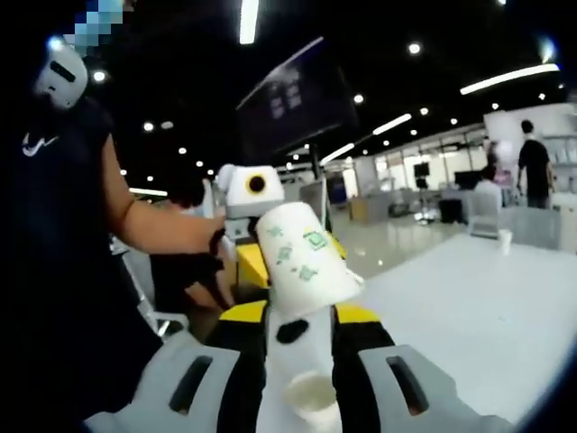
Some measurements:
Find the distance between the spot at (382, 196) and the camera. 496 cm
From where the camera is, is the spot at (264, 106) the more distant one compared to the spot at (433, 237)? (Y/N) N
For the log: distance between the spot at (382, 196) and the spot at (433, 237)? 224 cm
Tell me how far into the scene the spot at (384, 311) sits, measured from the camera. 46 cm
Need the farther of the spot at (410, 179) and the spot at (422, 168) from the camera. The spot at (410, 179)
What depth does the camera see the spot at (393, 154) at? 506 cm
